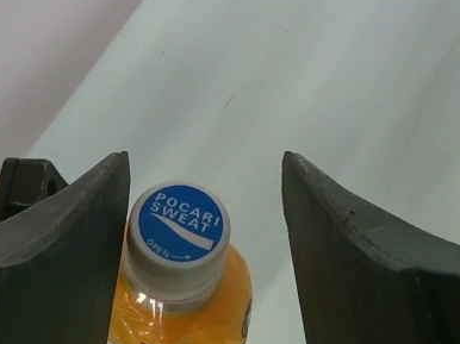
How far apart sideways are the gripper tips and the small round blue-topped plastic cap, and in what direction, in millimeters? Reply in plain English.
6 millimeters to the left, roughly.
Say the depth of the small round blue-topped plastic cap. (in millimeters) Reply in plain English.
Approximately 112 millimeters.
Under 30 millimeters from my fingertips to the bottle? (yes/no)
no
